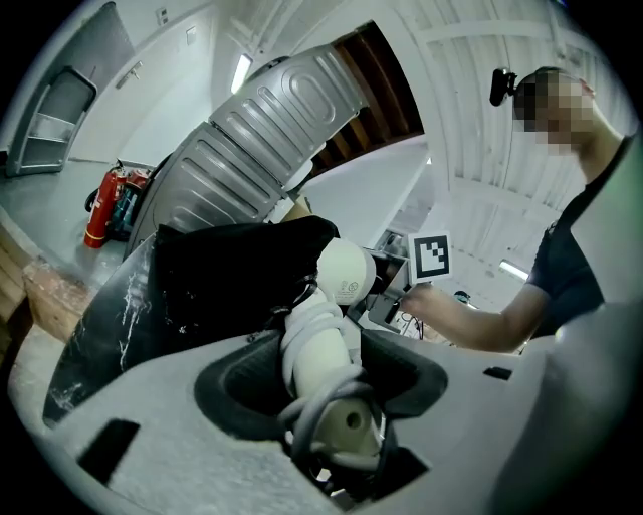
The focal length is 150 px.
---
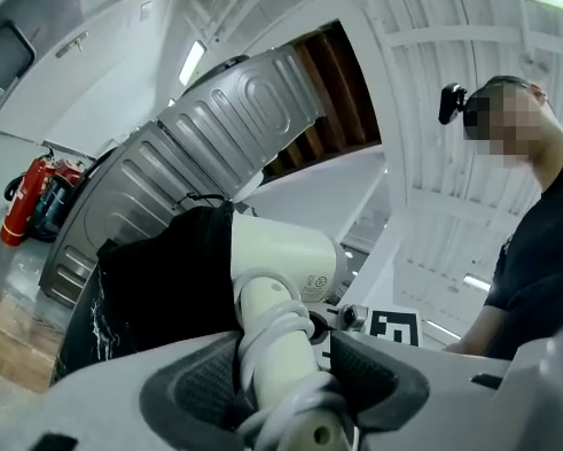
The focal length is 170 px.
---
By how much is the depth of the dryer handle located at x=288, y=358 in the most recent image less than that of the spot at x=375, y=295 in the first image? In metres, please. 0.152 meters
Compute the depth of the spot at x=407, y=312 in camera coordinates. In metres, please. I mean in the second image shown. 0.163 meters
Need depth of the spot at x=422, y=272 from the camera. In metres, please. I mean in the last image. 2.794 meters
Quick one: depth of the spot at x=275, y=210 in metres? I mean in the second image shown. 2.085 meters
